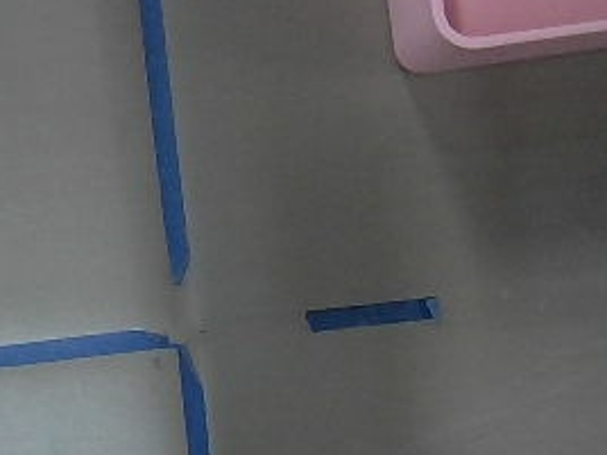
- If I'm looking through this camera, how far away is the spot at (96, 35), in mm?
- 481mm
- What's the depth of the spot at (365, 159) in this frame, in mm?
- 495mm
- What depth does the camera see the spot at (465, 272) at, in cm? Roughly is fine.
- 50cm
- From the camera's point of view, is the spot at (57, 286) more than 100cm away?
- no
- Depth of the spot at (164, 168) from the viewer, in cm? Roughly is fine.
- 48cm
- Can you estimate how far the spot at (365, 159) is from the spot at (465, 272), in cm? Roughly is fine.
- 7cm
